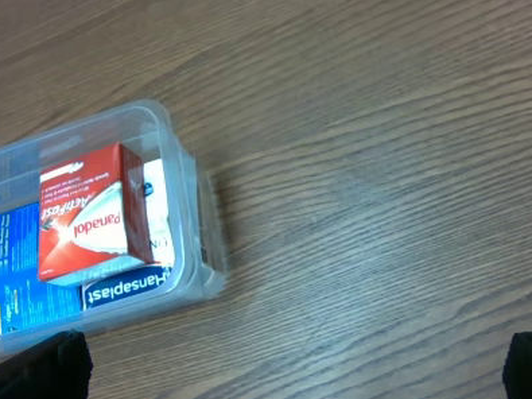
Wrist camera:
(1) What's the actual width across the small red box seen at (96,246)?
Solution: 72 mm
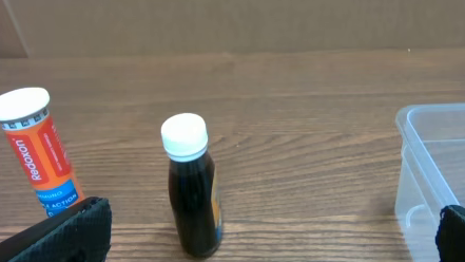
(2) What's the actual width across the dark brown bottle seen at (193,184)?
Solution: 33 mm
